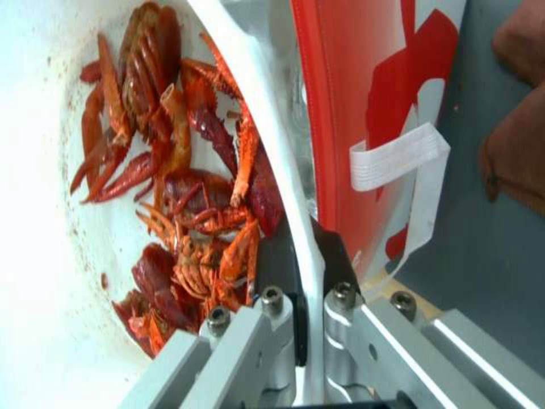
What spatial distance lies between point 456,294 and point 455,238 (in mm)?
67

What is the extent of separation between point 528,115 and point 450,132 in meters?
0.087

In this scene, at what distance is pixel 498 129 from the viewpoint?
0.347m

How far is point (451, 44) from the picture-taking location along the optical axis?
32.9 cm

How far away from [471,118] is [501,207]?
0.322ft

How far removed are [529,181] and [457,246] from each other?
11.0 cm

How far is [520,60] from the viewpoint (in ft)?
1.037

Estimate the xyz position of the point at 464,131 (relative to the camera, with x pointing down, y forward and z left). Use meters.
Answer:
(-0.077, 0.384, -0.269)

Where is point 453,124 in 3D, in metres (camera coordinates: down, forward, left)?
(-0.085, 0.390, -0.258)

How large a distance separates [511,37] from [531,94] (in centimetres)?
5.5

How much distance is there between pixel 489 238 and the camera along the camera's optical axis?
15.01 inches

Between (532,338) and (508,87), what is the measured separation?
0.855ft

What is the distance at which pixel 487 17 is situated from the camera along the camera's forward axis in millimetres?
346

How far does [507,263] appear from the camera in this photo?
0.375 m

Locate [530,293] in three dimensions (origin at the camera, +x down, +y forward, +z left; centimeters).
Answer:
(9.0, 37.0, -34.7)

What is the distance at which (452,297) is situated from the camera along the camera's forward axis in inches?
16.58

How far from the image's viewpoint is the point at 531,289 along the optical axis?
367mm

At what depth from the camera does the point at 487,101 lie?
363 mm
